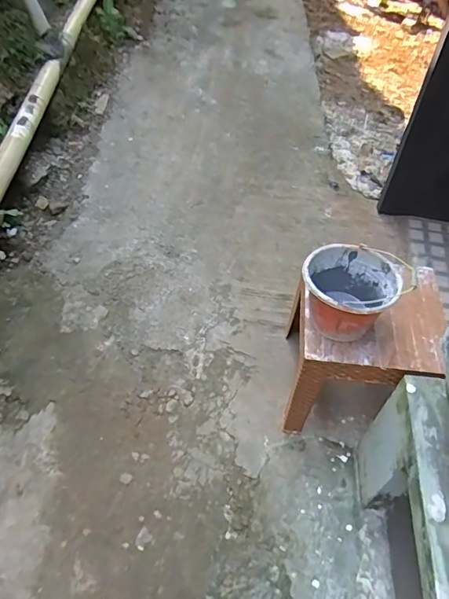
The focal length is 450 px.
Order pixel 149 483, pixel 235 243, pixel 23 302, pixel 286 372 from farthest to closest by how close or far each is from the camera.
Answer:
pixel 235 243, pixel 23 302, pixel 286 372, pixel 149 483

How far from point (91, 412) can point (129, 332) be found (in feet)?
1.281

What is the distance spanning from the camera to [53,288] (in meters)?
2.102

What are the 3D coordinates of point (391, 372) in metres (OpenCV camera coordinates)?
(0.497, 0.216, 1.338)

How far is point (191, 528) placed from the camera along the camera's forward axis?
1.475 metres

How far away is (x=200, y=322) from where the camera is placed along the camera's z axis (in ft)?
6.567

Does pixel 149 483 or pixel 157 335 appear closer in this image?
pixel 149 483

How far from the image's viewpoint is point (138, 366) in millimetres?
1867

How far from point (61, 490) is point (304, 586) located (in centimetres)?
84.3

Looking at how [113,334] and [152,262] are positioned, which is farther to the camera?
[152,262]

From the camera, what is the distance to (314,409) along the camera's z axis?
5.627ft

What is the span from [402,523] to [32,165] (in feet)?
8.319

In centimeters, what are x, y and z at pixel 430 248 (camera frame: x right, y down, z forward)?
(104.6, -26.1, 227.9)

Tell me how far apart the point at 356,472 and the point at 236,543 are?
46.2 cm

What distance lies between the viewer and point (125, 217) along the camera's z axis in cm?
243.4

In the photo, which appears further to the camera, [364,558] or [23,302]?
[23,302]

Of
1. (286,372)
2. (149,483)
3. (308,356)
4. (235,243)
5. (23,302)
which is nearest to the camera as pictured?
(308,356)

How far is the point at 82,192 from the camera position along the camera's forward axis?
2.594 metres

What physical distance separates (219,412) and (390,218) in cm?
147.4

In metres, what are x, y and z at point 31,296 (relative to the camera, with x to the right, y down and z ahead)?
(-0.890, -0.013, 2.067)

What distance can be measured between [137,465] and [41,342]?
69.5cm

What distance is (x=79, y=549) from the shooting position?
142.0cm

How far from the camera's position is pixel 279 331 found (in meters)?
1.972
